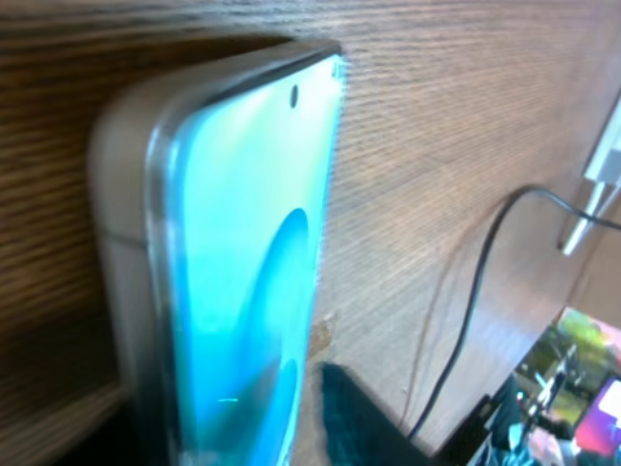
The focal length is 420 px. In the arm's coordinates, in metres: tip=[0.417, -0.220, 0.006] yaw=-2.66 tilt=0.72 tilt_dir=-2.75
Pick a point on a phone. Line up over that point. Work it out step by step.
Phone: pixel (194, 341)
Going straight down, the gripper lands at: (204, 335)
Error right in the image ≈ -0.018 m
Error up in the image ≈ 0.028 m
Image right, in the arm's axes = (cos(yaw), sin(yaw)) = (cos(-2.66), sin(-2.66)) = (-0.886, -0.463)
Image up, in the arm's axes = (-sin(yaw), cos(yaw)) = (0.463, -0.886)
Move = error right * image right + error up * image up = -0.018 * (-0.886, -0.463) + 0.028 * (0.463, -0.886) = (0.029, -0.016) m
New position = tip + move = (0.417, -0.220) + (0.029, -0.016) = (0.446, -0.236) m
Distance to move = sqrt(0.029^2 + (-0.016)^2) = 0.033 m
Already lined up (within 0.02 m)? 0.033 >= 0.02, so no
